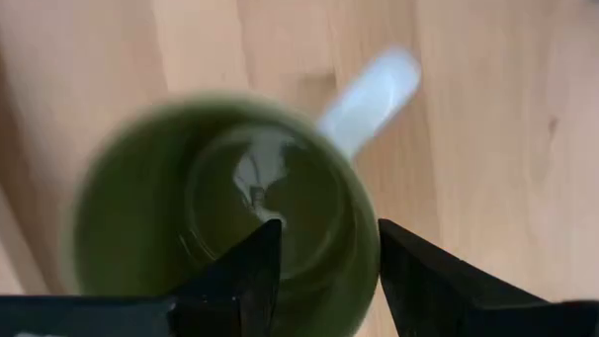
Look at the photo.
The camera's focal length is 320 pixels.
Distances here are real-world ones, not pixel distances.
how far apart point (385, 43) and point (501, 31)
No need to be exact. 0.06 m
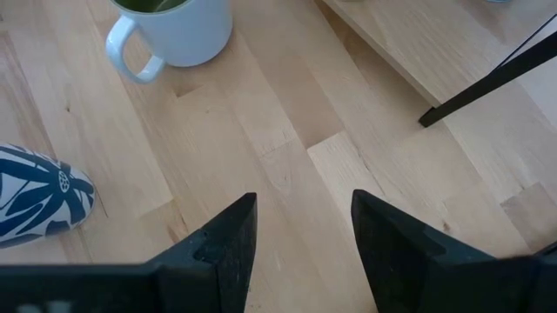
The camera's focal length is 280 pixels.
how far apart point (488, 296) and point (536, 105)
No need to be exact. 0.35 m
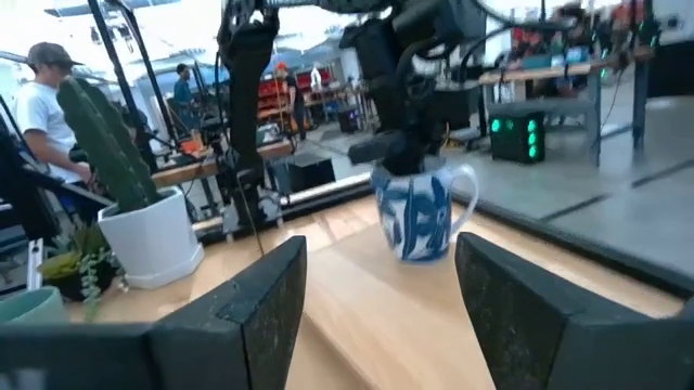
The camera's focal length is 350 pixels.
how far apart point (181, 233) and point (492, 137)
No need to be exact. 4.42 m
